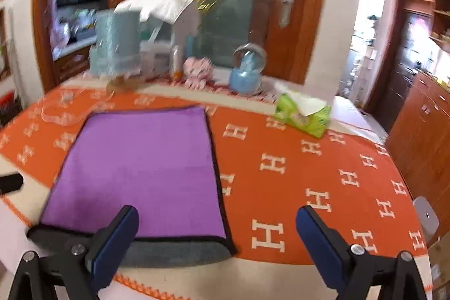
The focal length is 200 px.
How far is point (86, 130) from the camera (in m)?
0.374
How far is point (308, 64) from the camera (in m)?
0.696
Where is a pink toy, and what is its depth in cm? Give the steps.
Pixel: (197, 69)
Opposite edges: (184, 73), (212, 73)
Size in pixels = 212 - 184 = 28 px
Actual size ≈ 8.6 cm
Depth = focal length · actual size / size in pixels = 200 · 8.6 / 28 = 61.4 cm
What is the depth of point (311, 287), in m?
0.190
